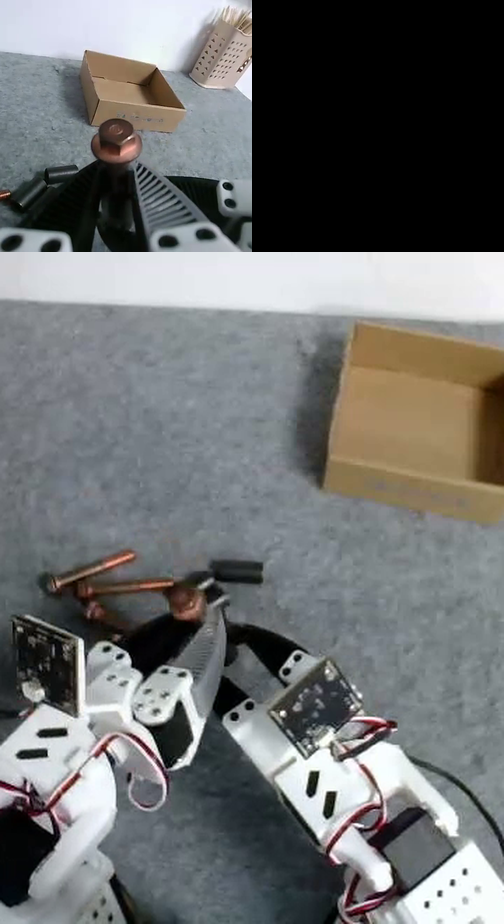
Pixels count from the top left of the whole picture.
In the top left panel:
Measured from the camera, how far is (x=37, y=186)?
25.1 cm

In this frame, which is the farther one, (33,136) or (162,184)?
(33,136)

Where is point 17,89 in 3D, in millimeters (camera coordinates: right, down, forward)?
(-174, -58, 381)

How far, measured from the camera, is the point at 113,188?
11.6 centimetres

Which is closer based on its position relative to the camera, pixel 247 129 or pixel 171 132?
pixel 171 132

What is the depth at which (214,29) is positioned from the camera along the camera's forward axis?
23.86 inches

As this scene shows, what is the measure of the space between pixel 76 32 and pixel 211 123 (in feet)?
1.11

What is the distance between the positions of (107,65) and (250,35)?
386mm

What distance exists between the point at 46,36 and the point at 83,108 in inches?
7.05

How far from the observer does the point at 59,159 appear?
307 mm

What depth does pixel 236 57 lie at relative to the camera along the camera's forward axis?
2.111ft

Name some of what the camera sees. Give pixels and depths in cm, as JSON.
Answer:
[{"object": "copper bolt", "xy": [115, 141], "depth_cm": 9.8}]

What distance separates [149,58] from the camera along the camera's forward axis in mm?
607

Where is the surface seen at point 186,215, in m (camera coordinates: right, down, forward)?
(0.022, 0.032, 0.086)

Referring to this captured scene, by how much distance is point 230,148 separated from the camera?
0.46 metres

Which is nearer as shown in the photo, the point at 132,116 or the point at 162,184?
the point at 162,184

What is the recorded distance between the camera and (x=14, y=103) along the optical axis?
35.7cm
